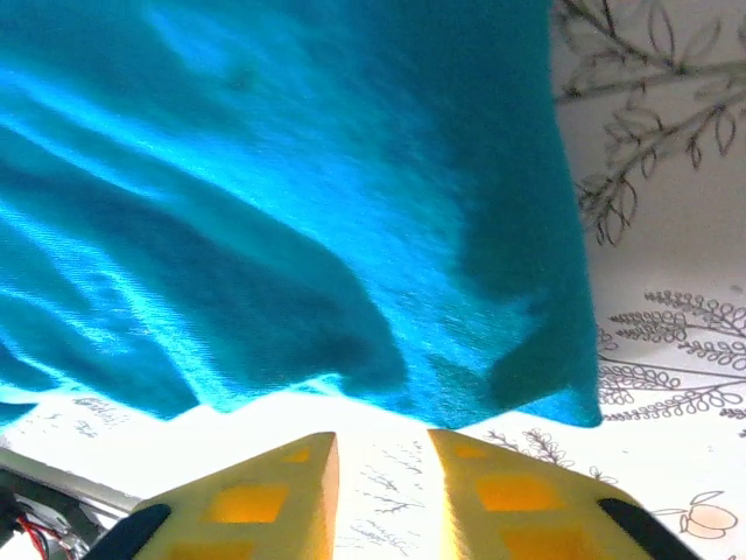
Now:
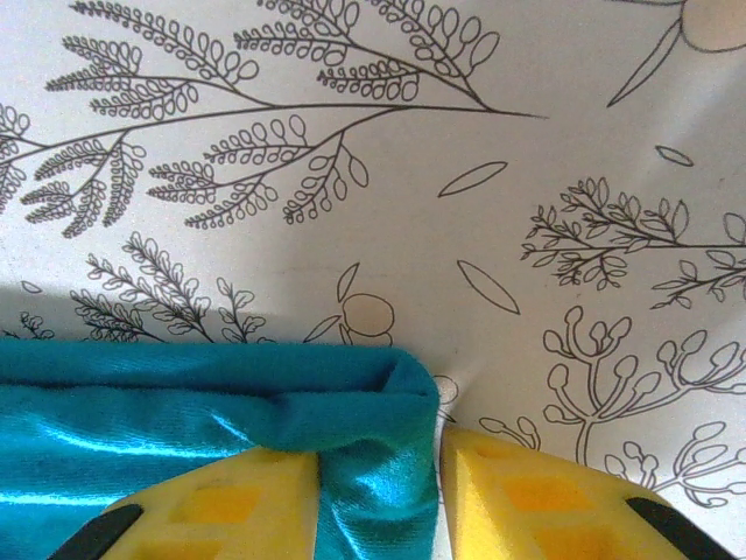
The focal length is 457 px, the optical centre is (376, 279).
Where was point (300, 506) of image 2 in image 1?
on the gripper
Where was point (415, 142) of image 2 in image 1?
out of view
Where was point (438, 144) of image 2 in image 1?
out of view
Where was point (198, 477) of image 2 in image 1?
on the gripper
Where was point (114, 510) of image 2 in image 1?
on the gripper
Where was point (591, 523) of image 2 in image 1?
on the gripper
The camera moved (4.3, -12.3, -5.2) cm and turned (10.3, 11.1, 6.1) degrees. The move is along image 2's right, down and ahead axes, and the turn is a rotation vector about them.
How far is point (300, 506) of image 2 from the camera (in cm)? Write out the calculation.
In image 1: it moves with the camera, so can't triangulate
Depth ≈ 7.3 cm
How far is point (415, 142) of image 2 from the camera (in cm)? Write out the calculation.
In image 1: out of view, so can't triangulate
Depth ≈ 6.8 cm
